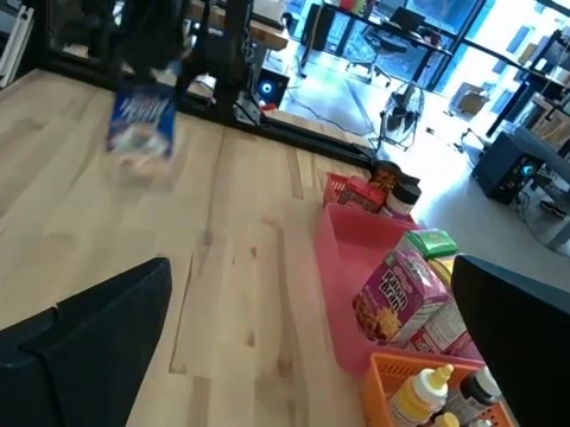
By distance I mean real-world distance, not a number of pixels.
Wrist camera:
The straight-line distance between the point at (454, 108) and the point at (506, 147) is 1.881m.
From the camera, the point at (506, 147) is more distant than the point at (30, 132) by 2.748m.
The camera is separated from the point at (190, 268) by 0.485m.
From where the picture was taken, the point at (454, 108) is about 5.006m away.
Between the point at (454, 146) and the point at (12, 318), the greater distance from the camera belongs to the point at (454, 146).
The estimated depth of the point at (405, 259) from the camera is 0.442m.
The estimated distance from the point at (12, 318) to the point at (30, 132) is 0.337m.
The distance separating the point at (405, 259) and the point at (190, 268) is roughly 0.260m.
